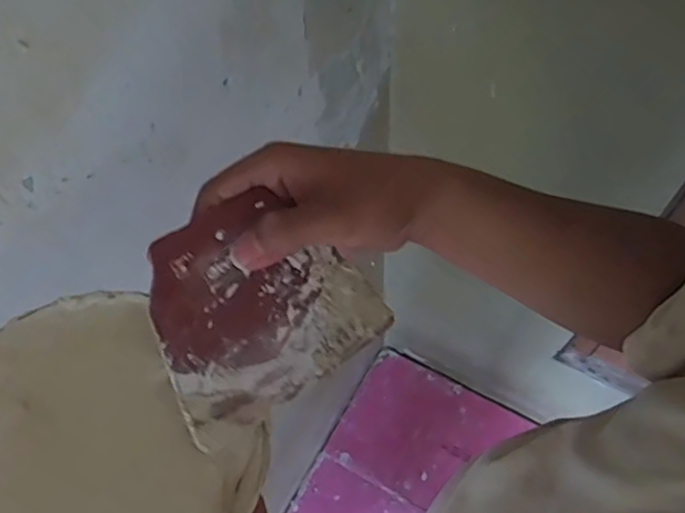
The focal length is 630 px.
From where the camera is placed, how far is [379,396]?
1.512 metres

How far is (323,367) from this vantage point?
1.116ft

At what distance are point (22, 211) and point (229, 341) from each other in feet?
0.456

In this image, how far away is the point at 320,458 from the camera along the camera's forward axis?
4.726 ft

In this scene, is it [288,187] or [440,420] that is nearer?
[288,187]

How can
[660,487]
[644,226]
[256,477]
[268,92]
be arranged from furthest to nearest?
[268,92]
[644,226]
[256,477]
[660,487]

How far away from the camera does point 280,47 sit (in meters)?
0.515

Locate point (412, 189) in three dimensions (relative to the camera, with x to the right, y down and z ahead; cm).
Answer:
(4.1, -3.9, 37.2)

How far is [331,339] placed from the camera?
0.344m

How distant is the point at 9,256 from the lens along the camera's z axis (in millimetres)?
354

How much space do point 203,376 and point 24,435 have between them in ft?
0.284

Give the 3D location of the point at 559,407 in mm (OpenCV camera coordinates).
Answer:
(474, 331, 1381)

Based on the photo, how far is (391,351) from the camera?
5.134 feet

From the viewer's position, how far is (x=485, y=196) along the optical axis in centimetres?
39.1

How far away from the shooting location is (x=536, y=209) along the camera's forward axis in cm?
40.5

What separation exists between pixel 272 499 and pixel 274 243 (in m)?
1.212

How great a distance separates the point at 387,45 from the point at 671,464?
1.868ft

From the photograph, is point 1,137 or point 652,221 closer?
point 1,137

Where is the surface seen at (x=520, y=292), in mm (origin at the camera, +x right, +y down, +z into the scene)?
(121, 24, 430)

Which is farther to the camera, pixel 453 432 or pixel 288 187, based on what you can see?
pixel 453 432

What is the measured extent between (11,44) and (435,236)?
0.813 feet

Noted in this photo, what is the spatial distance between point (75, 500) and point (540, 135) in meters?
0.651

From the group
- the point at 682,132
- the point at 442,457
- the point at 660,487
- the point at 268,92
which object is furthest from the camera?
the point at 442,457
